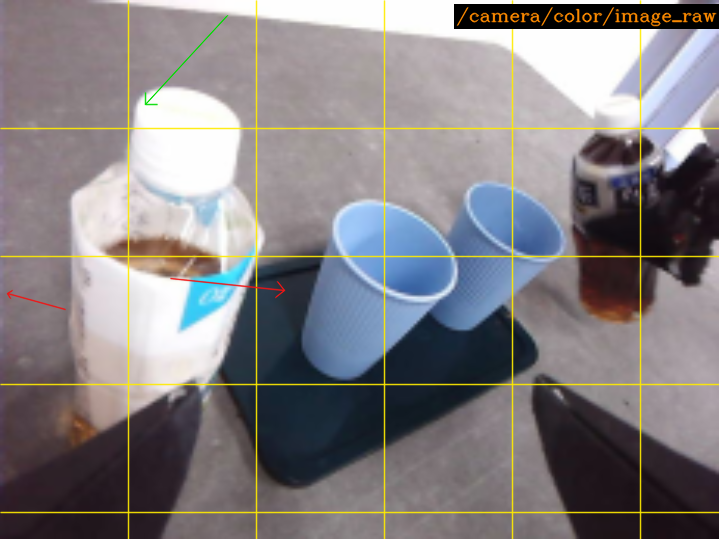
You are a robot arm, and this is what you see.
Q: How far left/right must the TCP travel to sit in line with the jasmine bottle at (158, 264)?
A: 2.6 in to the left.
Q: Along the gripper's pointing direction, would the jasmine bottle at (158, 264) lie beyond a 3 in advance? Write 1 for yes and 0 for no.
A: 0
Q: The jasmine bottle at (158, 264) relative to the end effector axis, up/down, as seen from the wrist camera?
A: 0.6 in up.
